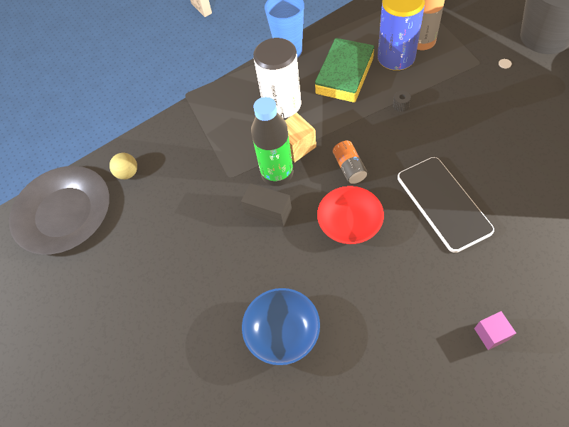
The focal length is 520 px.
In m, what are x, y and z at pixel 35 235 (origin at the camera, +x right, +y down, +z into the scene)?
(-0.383, 0.034, 0.793)

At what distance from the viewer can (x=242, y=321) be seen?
67.3 cm

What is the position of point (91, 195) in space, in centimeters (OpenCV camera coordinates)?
(-30.8, -2.9, 82.3)

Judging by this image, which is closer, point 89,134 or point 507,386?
point 507,386

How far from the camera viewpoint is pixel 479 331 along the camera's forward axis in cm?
66.1

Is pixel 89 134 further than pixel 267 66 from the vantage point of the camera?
Yes

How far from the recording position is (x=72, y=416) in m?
0.664

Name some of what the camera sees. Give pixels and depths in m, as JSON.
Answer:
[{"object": "bottle", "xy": [272, 143], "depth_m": 0.712}, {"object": "battery", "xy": [350, 162], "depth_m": 0.778}, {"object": "bowl", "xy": [281, 326], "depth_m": 0.693}, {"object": "cup", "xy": [286, 25], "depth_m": 0.857}]

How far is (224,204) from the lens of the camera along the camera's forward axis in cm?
80.0

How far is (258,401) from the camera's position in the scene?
65.2 centimetres

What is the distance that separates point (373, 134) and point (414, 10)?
0.199 metres

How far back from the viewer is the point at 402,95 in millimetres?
849

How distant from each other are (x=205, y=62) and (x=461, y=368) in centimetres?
192.6

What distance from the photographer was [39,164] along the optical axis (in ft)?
6.831

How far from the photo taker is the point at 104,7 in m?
2.526

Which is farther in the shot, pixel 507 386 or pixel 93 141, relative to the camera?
pixel 93 141

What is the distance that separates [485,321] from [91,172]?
0.627 metres

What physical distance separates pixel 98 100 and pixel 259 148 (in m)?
1.726
